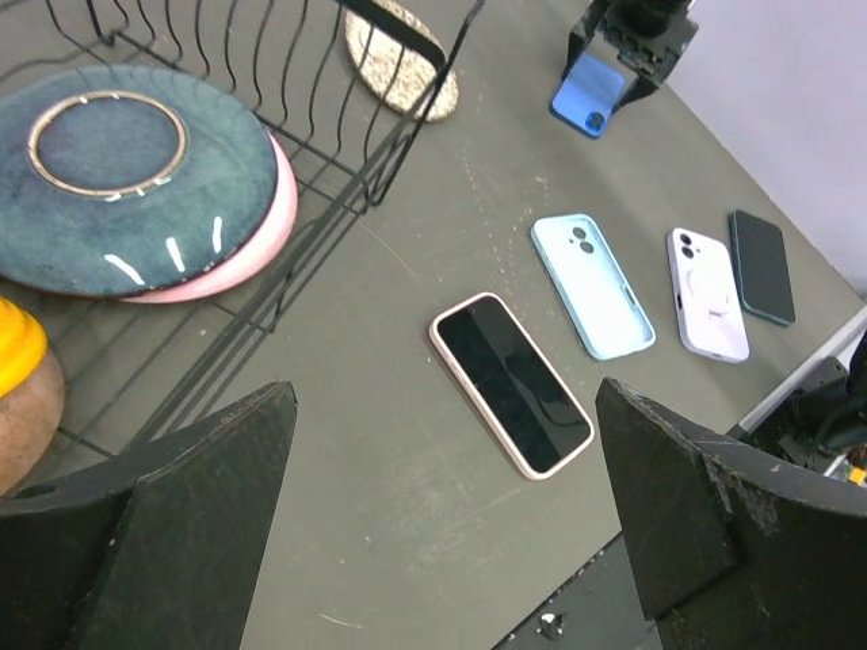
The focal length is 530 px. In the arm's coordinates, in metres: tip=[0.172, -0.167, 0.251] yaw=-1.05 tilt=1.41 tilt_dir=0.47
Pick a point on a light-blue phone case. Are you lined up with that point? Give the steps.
Light-blue phone case: at (612, 324)
Going straight down, the gripper lands at: (333, 530)
Offset right in the picture: about 0.241 m
Offset up in the picture: about 0.196 m
Picture right, in the arm's axes = (cos(yaw), sin(yaw)) = (cos(-1.05), sin(-1.05)) = (0.498, -0.867)
Picture up, in the arm's axes = (-sin(yaw), cos(yaw)) = (0.867, 0.498)
Move = offset right * picture right + offset up * picture up = 0.241 * (0.498, -0.867) + 0.196 * (0.867, 0.498) = (0.290, -0.111) m
Target = tip + move = (0.172, -0.167) + (0.290, -0.111) = (0.462, -0.278) m
Length of the move = sqrt(0.290^2 + (-0.111)^2) = 0.311 m
Lined up (within 0.02 m)? 0.311 >= 0.02, so no
